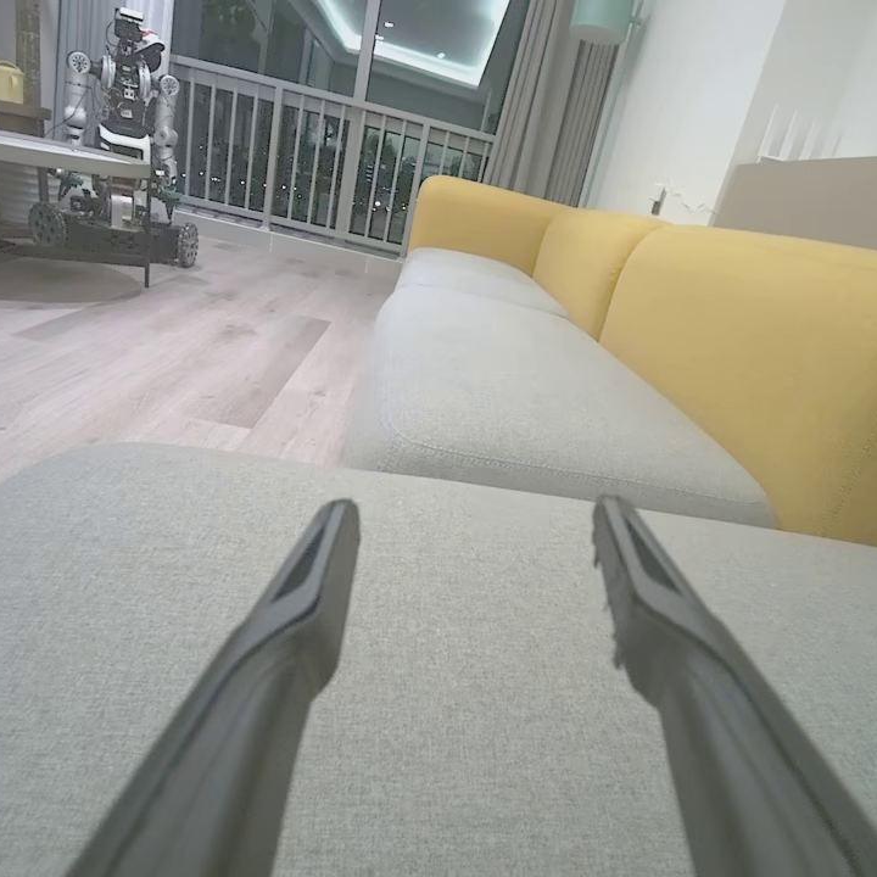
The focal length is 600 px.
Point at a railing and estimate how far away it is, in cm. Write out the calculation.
Location: (279, 168)
Opposite edges: (302, 230), (335, 95)
Size in pixels = sqrt((335 - 302)**2 + (230 - 95)**2) = 139 px
Actual size ~ 76.5 cm
Distance = focal length * actual size / size in pixels = 600 * 76.5 / 139 = 330.2 cm
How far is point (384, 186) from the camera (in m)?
3.467
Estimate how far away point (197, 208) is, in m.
3.471
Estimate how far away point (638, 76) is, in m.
2.712
